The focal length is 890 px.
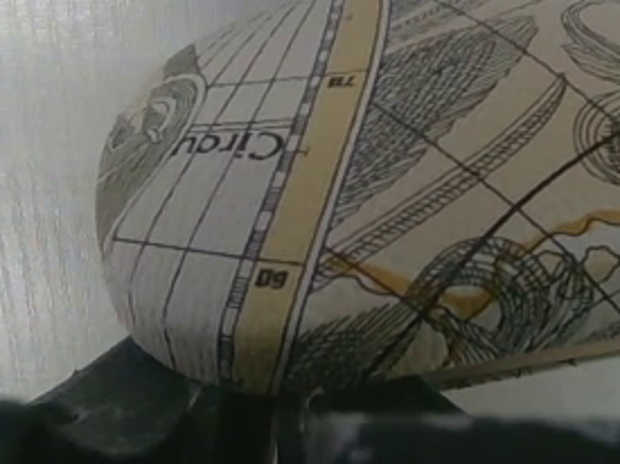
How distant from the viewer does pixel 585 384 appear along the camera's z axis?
0.173 metres

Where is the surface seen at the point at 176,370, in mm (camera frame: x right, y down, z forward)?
(-13, 14, 88)

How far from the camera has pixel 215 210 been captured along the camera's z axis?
0.307 feet

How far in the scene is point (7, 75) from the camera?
0.144 metres

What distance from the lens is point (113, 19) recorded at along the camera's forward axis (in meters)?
0.143

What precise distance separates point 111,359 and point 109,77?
0.224 feet

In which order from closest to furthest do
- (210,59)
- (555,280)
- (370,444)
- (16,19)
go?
(370,444)
(555,280)
(210,59)
(16,19)

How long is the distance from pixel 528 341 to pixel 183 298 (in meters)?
0.034

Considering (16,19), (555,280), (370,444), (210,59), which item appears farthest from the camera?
(16,19)

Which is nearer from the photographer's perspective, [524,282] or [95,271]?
[524,282]

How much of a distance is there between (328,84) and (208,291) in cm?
2.7

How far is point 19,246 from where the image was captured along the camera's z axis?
0.506ft

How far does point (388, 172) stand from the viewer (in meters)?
0.087

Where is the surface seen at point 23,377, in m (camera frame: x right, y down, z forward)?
(-0.052, 0.026, 0.163)

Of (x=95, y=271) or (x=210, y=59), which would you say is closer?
(x=210, y=59)

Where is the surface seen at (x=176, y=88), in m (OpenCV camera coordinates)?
(-0.017, -0.018, 0.109)

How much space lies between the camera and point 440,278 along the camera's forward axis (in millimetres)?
81

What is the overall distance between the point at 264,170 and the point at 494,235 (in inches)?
1.02

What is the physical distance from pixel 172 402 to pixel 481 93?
0.042 meters

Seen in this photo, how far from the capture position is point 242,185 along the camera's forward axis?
0.094 metres

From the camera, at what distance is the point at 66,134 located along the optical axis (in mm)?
148

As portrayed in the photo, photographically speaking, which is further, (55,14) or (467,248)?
(55,14)
